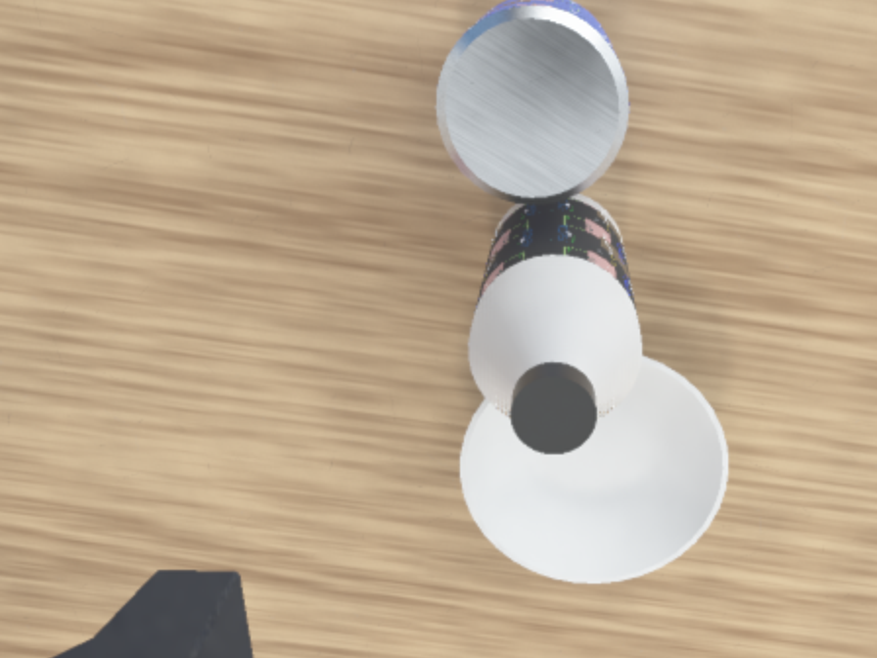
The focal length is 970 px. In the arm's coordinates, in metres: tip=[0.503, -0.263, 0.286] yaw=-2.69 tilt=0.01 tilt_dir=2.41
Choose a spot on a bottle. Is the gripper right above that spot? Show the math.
Bottle: pixel (554, 324)
Going straight down, the gripper lands at: (582, 148)
Gap right in the image ≈ -0.011 m
Gap up in the image ≈ -0.055 m
Image right, in the arm's axes = (cos(yaw), sin(yaw)) = (cos(-2.69), sin(-2.69)) = (-0.900, -0.436)
Image up, in the arm's axes = (-sin(yaw), cos(yaw)) = (0.436, -0.900)
Move = gap right × image right + gap up × image up = -0.011 × (-0.900, -0.436) + (-0.055) × (0.436, -0.900) = (-0.014, 0.054) m
Goal = tip + move = (0.503, -0.263) + (-0.014, 0.054) = (0.489, -0.209) m
Distance to move = √((-0.014)² + 0.054²) = 0.056 m
Lined up (within 0.02 m)? 0.056 ≥ 0.02, so no
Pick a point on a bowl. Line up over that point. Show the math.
Bowl: pixel (603, 484)
Going straight down, the gripper lands at: (582, 148)
Gap right in the image ≈ 0.016 m
Gap up in the image ≈ -0.210 m
Image right, in the arm's axes = (cos(yaw), sin(yaw)) = (cos(-2.69), sin(-2.69)) = (-0.900, -0.436)
Image up, in the arm's axes = (-sin(yaw), cos(yaw)) = (0.436, -0.900)
Move = gap right × image right + gap up × image up = 0.016 × (-0.900, -0.436) + (-0.210) × (0.436, -0.900) = (-0.106, 0.182) m
Goal = tip + move = (0.503, -0.263) + (-0.106, 0.182) = (0.397, -0.081) m
Distance to move = √((-0.106)² + 0.182²) = 0.211 m
Lined up before the move (within 0.02 m)? 0.211 ≥ 0.02, so no
